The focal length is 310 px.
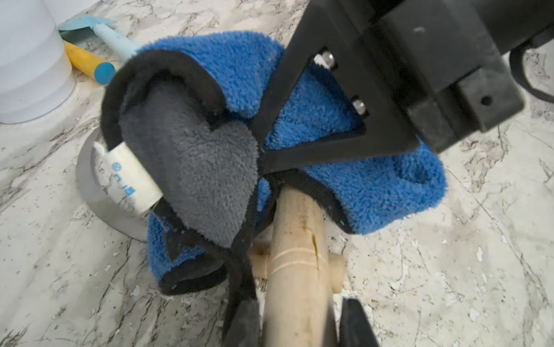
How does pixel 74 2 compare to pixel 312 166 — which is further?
pixel 74 2

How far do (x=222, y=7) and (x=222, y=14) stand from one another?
0.071 feet

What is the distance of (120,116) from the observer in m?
0.116

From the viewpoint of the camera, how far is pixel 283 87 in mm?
117

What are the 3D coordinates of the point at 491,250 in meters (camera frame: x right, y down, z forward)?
(0.155, 0.051, 0.223)

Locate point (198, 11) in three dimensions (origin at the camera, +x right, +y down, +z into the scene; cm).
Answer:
(-12.1, -23.5, 45.8)

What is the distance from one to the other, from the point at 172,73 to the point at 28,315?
0.213m

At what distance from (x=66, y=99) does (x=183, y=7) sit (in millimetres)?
226

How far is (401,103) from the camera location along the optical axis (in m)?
0.097

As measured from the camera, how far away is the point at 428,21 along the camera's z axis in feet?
0.241

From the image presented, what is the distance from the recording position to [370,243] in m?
0.233

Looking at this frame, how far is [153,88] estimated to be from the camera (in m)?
0.115

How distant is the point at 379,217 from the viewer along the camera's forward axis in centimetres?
13.3

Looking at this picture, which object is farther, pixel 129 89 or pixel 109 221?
pixel 109 221

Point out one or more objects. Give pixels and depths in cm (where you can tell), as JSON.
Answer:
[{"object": "held sickle", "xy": [296, 235]}, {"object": "rag", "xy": [225, 61], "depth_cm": 11.2}]

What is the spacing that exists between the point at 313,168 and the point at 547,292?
0.632ft

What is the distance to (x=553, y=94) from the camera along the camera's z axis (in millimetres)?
302

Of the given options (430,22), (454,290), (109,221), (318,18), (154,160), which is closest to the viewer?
(430,22)
